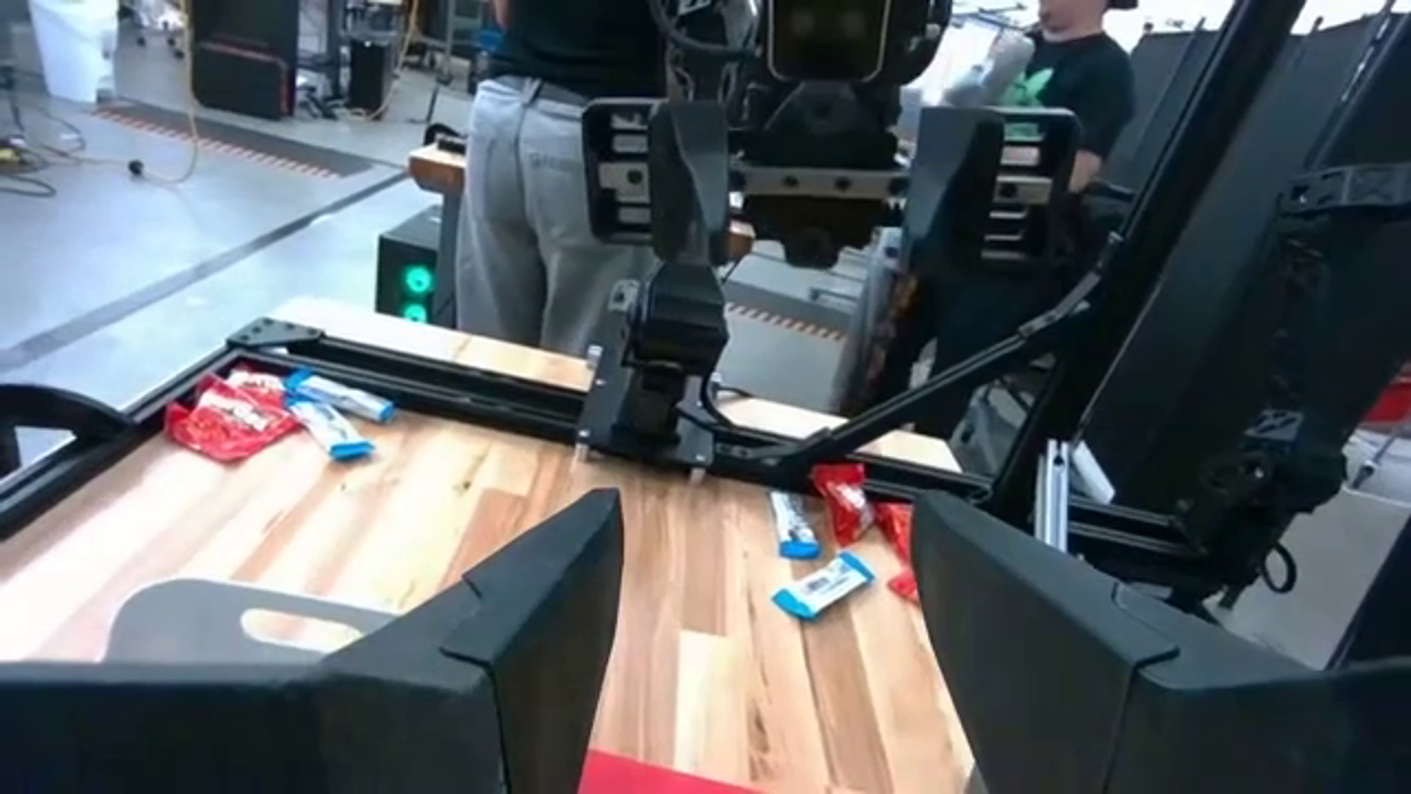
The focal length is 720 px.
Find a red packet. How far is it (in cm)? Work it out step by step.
Location: (834, 477)
Opposite edges: (835, 466), (853, 541)
Span in the image = √((853 − 835)² + (541 − 466)²) = 77 px
True span ≈ 7.2 cm
Distance = focal length × true span / span in the image = 720 × 7.2 / 77 = 67.3 cm
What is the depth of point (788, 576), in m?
0.568
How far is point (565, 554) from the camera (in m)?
0.081
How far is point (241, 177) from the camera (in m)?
3.816
